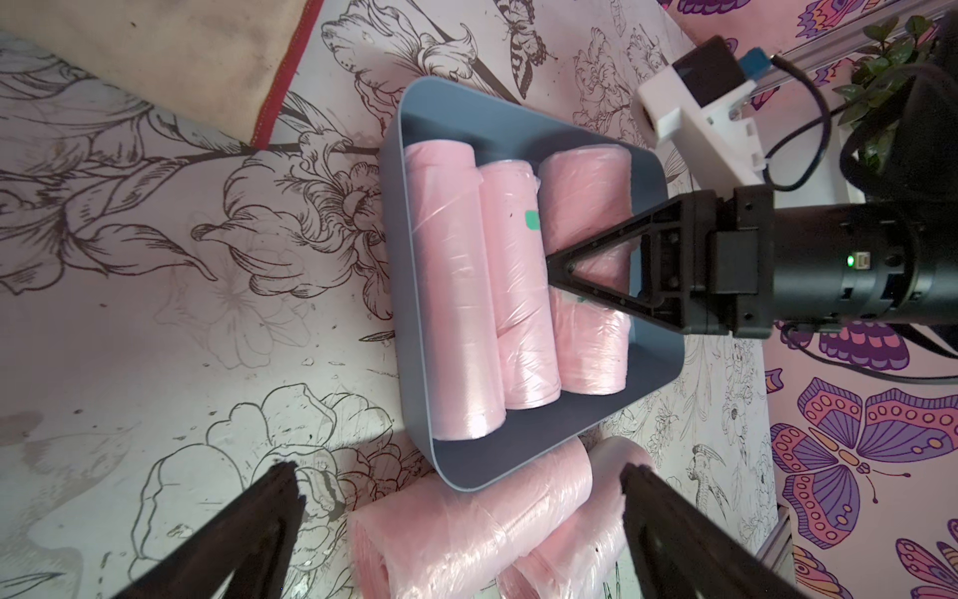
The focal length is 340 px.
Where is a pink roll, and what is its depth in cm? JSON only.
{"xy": [434, 539], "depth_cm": 13.9}
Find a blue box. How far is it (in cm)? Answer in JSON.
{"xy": [444, 111], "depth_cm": 18.0}
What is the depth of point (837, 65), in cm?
54.2
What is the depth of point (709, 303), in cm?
15.8
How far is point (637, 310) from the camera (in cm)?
18.1
